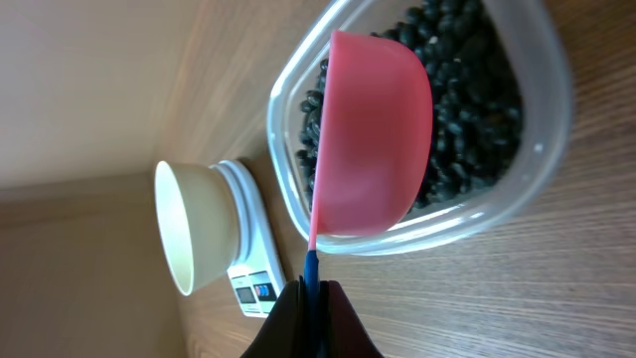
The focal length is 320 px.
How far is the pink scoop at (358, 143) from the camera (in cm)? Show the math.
True size: about 3.2 cm
Edge pixels: (320, 140), (429, 151)
Size in the image = sqrt((429 - 320)^2 + (151 - 140)^2) = 110 px
Depth = focal length * true size / size in the image = 320 * 3.2 / 110 = 9.3 cm
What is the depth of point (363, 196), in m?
0.091
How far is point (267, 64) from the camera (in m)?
0.355
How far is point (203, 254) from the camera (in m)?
0.344
